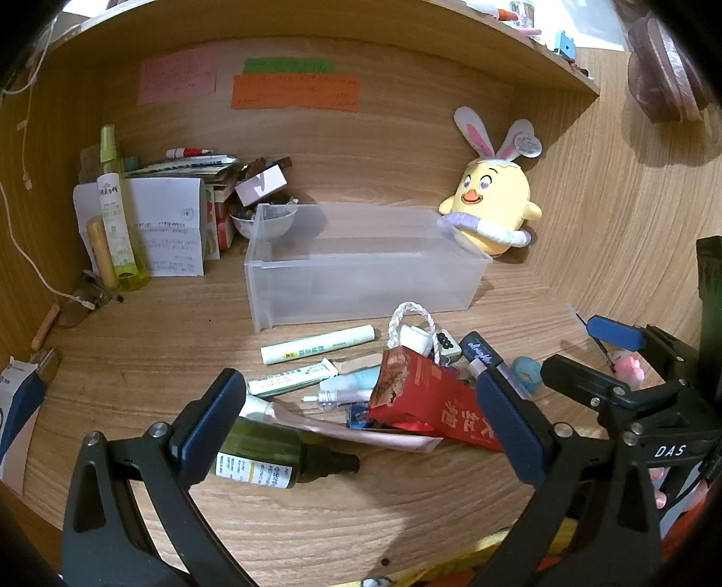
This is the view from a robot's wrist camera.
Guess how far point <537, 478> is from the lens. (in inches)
2.0 inches
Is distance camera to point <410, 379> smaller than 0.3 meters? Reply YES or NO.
YES
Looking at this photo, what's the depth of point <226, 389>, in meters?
0.087 meters
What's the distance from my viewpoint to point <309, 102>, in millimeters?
366 millimeters
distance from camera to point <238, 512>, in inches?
4.8 inches
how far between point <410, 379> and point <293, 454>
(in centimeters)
9.4 centimeters
